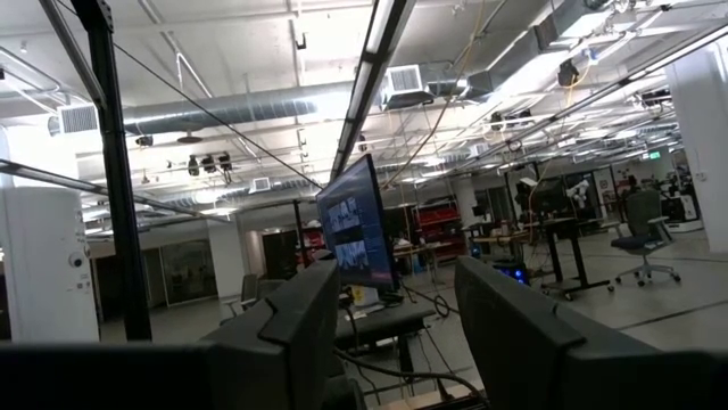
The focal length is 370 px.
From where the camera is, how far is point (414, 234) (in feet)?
18.059

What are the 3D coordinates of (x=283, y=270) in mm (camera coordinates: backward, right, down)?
(-5327, -1153, 909)

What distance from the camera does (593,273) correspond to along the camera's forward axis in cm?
497.6

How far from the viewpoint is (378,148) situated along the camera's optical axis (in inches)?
214.55

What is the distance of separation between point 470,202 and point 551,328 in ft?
18.919

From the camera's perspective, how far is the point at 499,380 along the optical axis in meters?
0.079

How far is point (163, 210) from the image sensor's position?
5.229 meters

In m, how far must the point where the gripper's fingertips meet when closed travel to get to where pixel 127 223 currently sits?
0.768

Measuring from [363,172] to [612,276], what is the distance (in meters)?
4.890

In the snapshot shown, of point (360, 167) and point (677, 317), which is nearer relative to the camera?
point (360, 167)

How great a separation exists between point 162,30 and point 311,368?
3.332 m

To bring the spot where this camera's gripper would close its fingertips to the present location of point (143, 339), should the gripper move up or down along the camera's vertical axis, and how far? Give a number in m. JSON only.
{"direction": "down", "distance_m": 0.241}

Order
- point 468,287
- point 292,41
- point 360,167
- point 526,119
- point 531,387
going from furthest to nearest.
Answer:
1. point 526,119
2. point 292,41
3. point 360,167
4. point 468,287
5. point 531,387

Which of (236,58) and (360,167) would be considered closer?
(360,167)

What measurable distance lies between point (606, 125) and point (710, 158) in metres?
1.488

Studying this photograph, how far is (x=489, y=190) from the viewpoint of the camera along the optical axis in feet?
18.167

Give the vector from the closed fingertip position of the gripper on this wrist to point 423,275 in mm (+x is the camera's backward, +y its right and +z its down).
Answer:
(-5317, 870, 974)

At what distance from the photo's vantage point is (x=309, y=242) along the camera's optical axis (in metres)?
5.438

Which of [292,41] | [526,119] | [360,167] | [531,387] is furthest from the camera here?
[526,119]

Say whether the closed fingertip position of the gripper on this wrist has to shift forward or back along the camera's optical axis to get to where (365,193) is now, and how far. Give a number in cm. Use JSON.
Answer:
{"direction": "forward", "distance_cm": 108.3}

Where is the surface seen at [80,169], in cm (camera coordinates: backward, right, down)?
(-353.1, -274.1, -36.9)

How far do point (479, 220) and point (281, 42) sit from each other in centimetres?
373.7

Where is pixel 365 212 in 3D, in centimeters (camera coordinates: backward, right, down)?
(-121.8, 0.6, 1.6)

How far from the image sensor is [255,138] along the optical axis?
489.0cm

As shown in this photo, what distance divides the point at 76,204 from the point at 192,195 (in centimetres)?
172.1

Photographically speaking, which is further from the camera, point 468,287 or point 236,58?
point 236,58

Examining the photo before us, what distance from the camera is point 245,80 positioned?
11.790 ft
